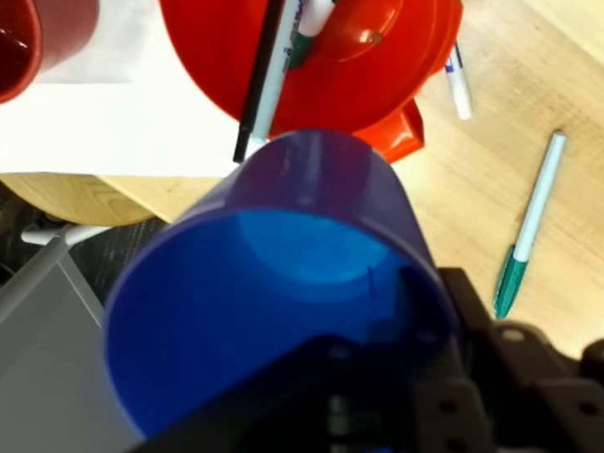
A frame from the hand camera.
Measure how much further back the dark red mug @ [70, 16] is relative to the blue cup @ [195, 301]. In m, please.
0.169
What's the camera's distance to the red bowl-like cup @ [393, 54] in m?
0.334
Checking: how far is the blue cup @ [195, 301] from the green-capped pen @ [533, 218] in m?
0.280
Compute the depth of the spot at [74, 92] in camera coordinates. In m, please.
0.404
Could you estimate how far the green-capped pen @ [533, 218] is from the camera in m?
0.389
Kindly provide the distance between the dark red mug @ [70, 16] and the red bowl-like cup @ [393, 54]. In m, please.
0.180
